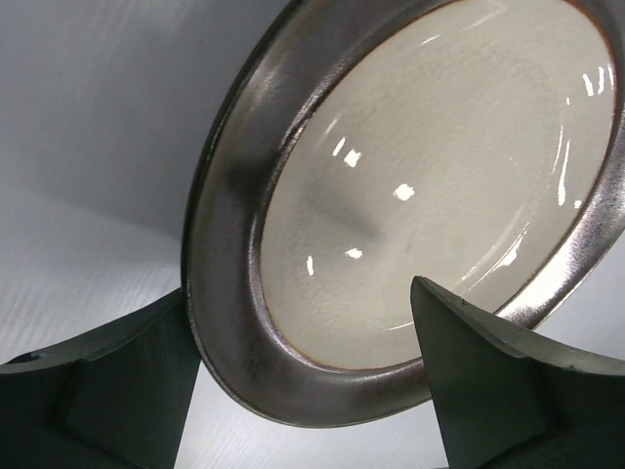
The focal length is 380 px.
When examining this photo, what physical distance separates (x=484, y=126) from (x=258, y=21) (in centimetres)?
9.2

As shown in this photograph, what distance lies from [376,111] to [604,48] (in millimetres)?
92

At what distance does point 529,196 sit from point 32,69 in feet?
0.657

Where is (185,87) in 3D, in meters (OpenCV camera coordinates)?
(-0.041, -0.048, 0.119)

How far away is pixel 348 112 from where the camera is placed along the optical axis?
0.383 ft

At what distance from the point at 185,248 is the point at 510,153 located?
140mm

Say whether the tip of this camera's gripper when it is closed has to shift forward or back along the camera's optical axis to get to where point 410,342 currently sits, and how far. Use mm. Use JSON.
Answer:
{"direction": "forward", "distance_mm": 49}

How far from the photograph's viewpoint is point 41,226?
125 millimetres

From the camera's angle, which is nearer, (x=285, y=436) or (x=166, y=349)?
(x=166, y=349)

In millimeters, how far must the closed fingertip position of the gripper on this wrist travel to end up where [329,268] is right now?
10

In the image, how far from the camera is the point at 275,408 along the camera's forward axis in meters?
0.153

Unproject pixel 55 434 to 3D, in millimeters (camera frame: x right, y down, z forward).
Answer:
(-43, 32, 62)

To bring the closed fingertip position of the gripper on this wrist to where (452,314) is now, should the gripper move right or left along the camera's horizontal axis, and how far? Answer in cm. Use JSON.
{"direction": "right", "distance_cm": 3.9}

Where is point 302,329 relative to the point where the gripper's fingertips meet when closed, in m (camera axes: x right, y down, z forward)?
(-0.004, 0.019, 0.007)

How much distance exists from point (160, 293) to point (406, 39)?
0.129m

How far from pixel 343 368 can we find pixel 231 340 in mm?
72

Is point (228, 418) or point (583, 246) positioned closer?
point (583, 246)

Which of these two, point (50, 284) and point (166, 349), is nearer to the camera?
point (166, 349)

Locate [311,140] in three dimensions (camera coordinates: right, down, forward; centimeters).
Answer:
(-0.1, -3.0, 11.5)

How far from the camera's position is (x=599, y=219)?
0.642ft

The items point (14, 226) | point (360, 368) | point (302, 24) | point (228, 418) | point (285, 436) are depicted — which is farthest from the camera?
point (285, 436)

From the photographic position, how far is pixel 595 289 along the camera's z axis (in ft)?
1.087

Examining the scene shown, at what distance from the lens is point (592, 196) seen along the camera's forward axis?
7.49 inches

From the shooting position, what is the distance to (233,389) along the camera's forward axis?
134 mm

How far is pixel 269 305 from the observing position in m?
0.137

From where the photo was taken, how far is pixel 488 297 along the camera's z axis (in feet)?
0.688

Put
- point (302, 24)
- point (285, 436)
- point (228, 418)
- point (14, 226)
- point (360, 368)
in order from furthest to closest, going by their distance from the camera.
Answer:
point (285, 436) > point (228, 418) > point (360, 368) > point (14, 226) > point (302, 24)
